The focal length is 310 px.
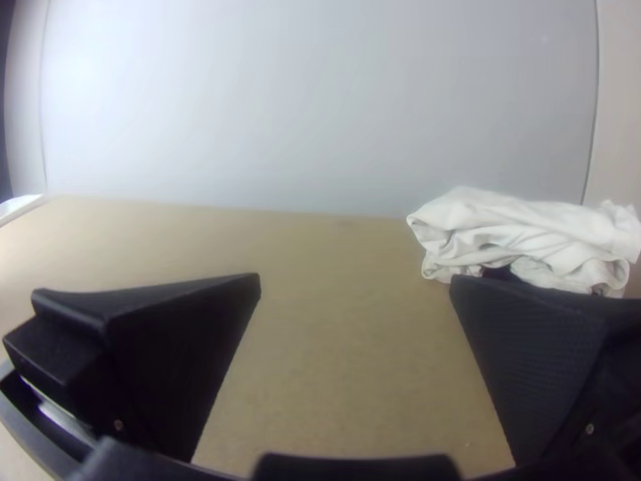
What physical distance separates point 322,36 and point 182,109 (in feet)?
1.226

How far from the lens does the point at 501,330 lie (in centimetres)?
7.2

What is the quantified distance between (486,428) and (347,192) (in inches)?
21.82

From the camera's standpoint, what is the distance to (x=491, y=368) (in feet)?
0.251

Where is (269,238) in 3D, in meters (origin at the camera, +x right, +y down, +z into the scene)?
(-0.082, -0.003, 0.488)

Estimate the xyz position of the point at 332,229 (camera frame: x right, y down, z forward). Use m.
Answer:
(0.020, -0.019, 0.517)

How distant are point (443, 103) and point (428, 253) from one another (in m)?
0.372

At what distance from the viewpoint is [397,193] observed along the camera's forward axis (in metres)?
0.648

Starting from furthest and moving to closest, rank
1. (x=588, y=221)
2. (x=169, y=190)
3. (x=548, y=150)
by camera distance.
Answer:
(x=169, y=190), (x=548, y=150), (x=588, y=221)

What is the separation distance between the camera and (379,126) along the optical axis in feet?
1.942

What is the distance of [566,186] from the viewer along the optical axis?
0.569 m

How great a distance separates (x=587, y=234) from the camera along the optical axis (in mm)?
195

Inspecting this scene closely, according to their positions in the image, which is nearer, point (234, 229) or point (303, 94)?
point (234, 229)

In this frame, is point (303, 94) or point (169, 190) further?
point (169, 190)

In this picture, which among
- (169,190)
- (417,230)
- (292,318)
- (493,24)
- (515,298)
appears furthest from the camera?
(169,190)

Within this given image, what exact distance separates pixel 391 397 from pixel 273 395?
93mm

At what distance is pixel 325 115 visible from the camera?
0.600m

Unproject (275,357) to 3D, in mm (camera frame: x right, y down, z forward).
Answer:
(-43, 107, 263)

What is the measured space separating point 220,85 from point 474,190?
0.572 m

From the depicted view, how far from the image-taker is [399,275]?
382 mm

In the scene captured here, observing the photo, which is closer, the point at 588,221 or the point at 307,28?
the point at 588,221

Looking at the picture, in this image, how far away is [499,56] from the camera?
18.85 inches

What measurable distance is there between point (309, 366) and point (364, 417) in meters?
0.069
